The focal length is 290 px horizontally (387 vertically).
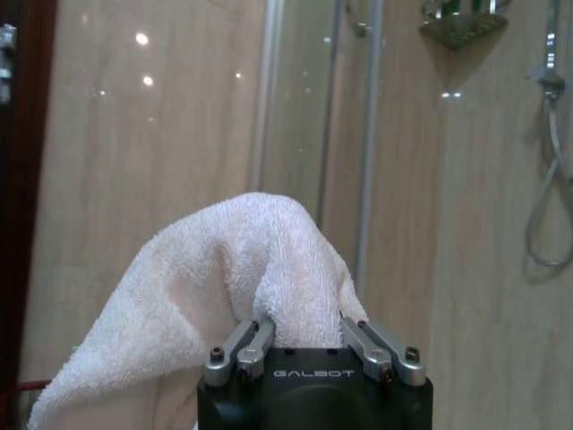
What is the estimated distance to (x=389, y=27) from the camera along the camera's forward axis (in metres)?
1.135

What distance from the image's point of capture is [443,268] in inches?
47.87

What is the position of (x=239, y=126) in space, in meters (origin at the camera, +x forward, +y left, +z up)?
(0.900, 0.158, 0.216)

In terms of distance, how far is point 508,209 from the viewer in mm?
1028

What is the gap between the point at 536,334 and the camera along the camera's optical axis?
916 mm

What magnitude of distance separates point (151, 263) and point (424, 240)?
4.063 feet

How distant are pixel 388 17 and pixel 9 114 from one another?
119.4 cm

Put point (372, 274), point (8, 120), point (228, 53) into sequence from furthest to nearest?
1. point (372, 274)
2. point (228, 53)
3. point (8, 120)

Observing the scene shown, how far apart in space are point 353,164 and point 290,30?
583 millimetres

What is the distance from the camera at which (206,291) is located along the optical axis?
0.584ft

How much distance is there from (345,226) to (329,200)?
0.051 meters

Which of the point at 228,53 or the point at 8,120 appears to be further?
the point at 228,53

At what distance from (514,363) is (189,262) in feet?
3.821

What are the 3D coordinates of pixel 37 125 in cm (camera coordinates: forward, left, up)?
(67.5, 59.3, 16.4)

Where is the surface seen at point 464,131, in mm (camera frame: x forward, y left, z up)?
(1214, -728, 278)

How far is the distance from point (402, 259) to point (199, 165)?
83.0 centimetres

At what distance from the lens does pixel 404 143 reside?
1192 millimetres

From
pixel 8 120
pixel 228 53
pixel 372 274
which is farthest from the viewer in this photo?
pixel 372 274

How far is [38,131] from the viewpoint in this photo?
0.675 meters

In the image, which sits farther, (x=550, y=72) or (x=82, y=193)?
(x=550, y=72)

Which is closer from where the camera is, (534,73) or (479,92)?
(534,73)

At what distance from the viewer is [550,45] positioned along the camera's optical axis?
0.950m

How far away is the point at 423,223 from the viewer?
122.8 centimetres
